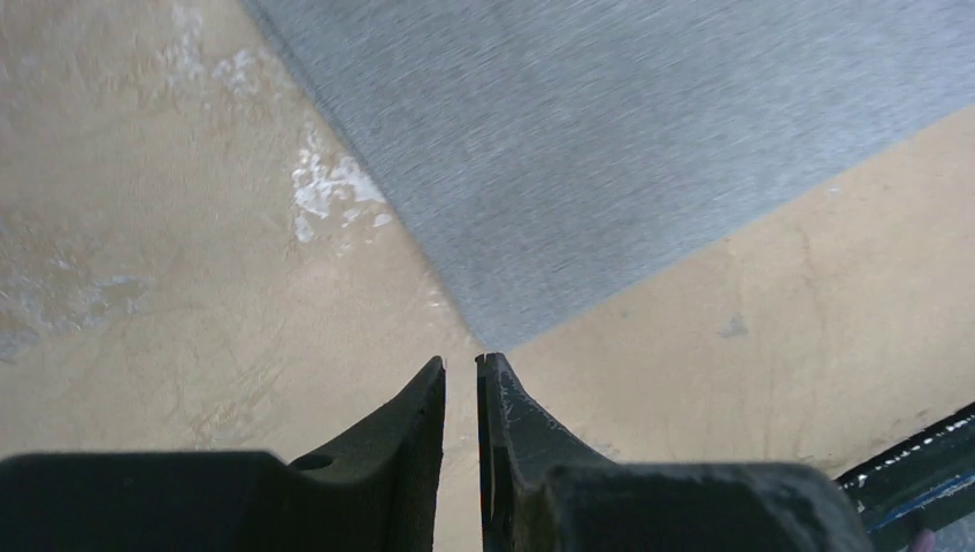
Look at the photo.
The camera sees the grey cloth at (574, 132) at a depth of twenty-one centimetres.
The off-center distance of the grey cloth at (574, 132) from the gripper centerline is four centimetres to the right.
